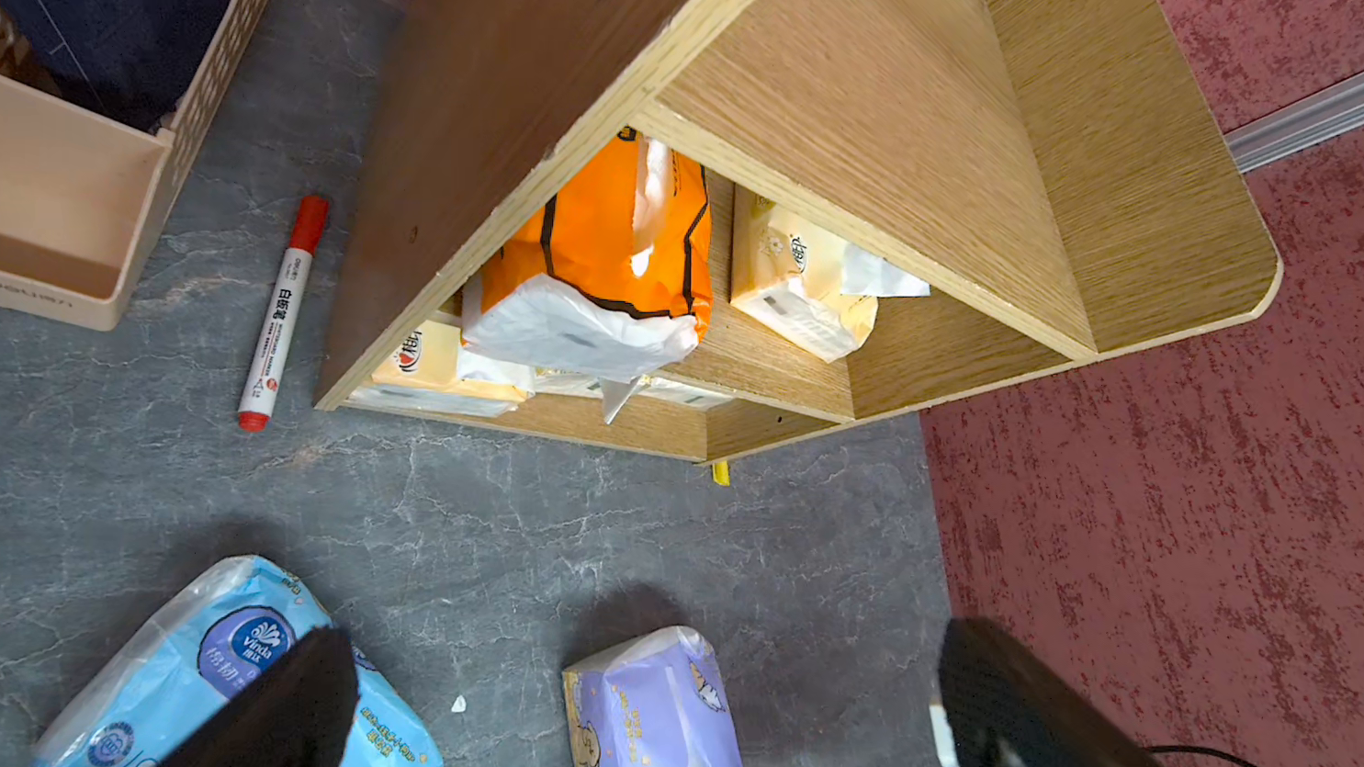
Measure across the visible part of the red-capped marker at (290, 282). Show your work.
True span ~ 14.5 cm
Opposite edges: (249, 430), (316, 195)
Span in pixels = sqrt((316 - 249)**2 + (430 - 195)**2) = 244 px
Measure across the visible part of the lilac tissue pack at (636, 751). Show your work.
True span ~ 10.7 cm
Opposite edges: (574, 760), (736, 739)
Span in pixels = sqrt((736 - 574)**2 + (760 - 739)**2) = 163 px
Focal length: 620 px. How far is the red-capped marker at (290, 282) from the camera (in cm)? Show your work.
Depth = focal length * true span / span in pixels = 620 * 14.5 / 244 = 36.8 cm
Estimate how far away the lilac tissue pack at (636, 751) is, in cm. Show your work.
Depth = focal length * true span / span in pixels = 620 * 10.7 / 163 = 40.7 cm
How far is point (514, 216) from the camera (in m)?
0.203
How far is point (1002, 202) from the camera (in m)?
0.311
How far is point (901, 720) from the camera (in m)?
0.617
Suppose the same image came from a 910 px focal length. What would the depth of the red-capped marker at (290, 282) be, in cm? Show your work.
Depth = focal length * true span / span in pixels = 910 * 14.5 / 244 = 54.1 cm
